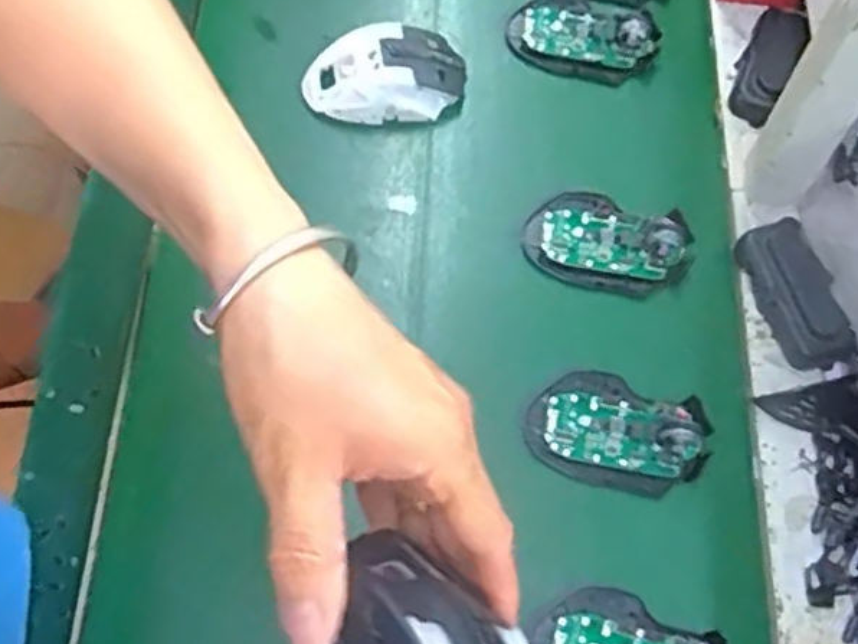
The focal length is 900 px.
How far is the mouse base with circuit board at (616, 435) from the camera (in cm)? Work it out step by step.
Endpoints: (527, 407), (710, 456)
Physical size ≈ 12.2 cm
Apparent size = √((710 − 527)² + (456 − 407)²) = 189 px
Depth = focal length × physical size / apparent size = 900 × 12.2 / 189 = 58.1 cm
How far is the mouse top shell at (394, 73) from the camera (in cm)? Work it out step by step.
Endpoints: (301, 80), (466, 79)
Physical size ≈ 12.3 cm
Apparent size = √((466 − 301)² + (80 − 79)²) = 165 px
Depth = focal length × physical size / apparent size = 900 × 12.3 / 165 = 67.1 cm
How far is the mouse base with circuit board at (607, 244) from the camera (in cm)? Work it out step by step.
Endpoints: (523, 227), (691, 260)
Physical size ≈ 12.1 cm
Apparent size = √((691 − 523)² + (260 − 227)²) = 171 px
Depth = focal length × physical size / apparent size = 900 × 12.1 / 171 = 63.7 cm
